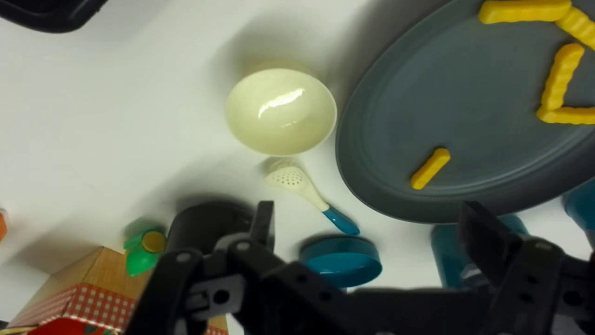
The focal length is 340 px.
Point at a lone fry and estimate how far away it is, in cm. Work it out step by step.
Position in the image: (431, 168)
Edges: (412, 188), (447, 149)
Size in the image = √((447 − 412)² + (188 − 149)²) = 52 px
Real size ≈ 5.2 cm
Distance = focal length × real size ÷ size in the image = 340 × 5.2 ÷ 52 = 34.0 cm
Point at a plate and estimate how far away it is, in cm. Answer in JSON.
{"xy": [465, 116], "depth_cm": 29.9}
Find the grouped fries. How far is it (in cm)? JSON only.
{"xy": [560, 77], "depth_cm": 26.2}
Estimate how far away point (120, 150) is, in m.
0.327
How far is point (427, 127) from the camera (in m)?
0.308
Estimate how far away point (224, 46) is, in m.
0.249
